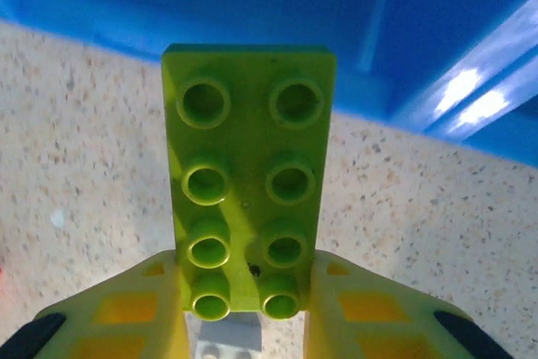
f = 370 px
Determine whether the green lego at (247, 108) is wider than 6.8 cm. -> no
